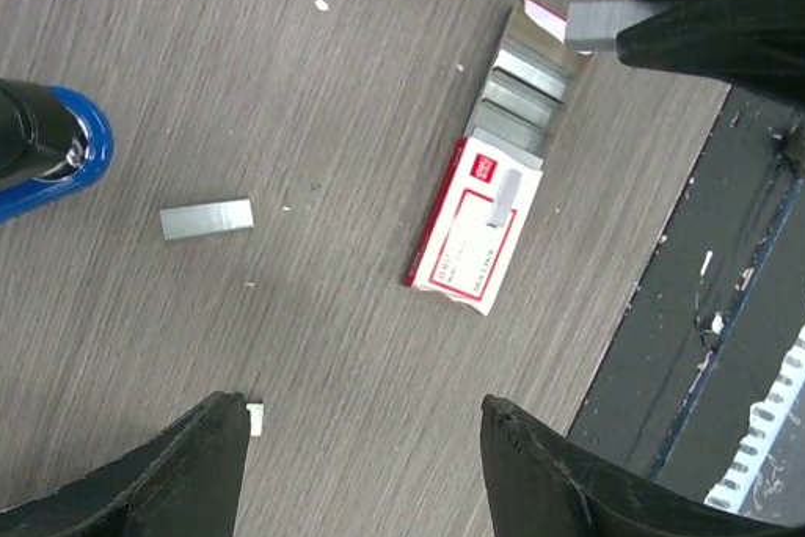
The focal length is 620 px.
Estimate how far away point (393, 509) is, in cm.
29.6
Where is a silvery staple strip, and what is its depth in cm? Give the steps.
Location: (204, 219)
Edge pixels: (161, 226), (251, 213)
Size in the image = sqrt((251 - 161)^2 + (226 - 213)^2) = 91 px
True size ≈ 3.6 cm
Depth = focal length * true size / size in the image = 620 * 3.6 / 91 = 24.5 cm
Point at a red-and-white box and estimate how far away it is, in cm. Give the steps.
Location: (490, 186)
Edge pixels: (447, 296), (555, 15)
Size in the image = sqrt((555 - 447)^2 + (296 - 15)^2) = 301 px
True size ≈ 12.5 cm
Depth = focal length * true size / size in the image = 620 * 12.5 / 301 = 25.7 cm
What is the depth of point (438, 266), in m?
0.262
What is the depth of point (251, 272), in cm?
25.6
